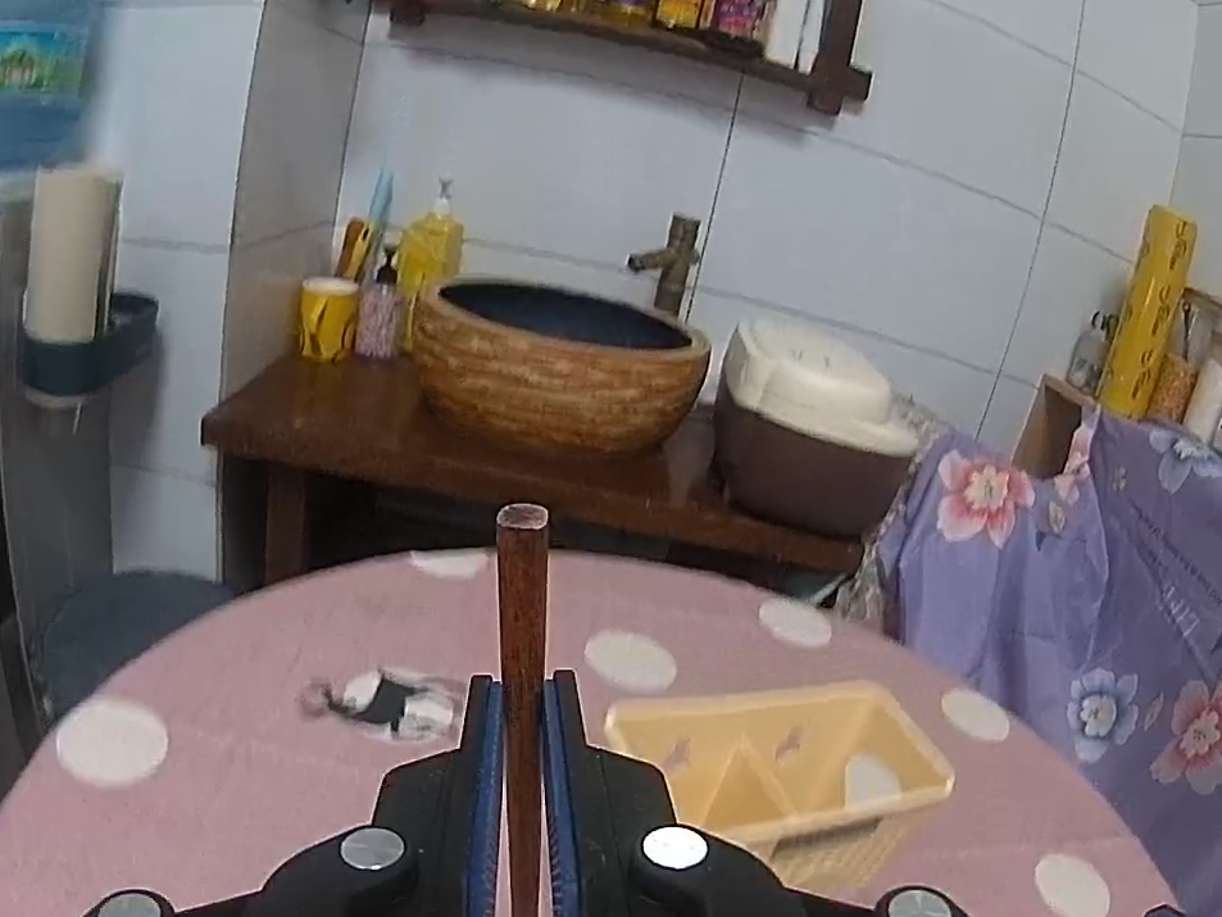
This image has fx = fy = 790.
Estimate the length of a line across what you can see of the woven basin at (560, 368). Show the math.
Actual span ≈ 36.4 cm
Opposite edges: (402, 346), (696, 395)
Span in the image = √((696 - 402)² + (395 - 346)²) = 298 px
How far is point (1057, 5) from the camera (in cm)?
92.9
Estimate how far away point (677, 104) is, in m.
1.09
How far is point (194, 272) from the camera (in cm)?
84.9
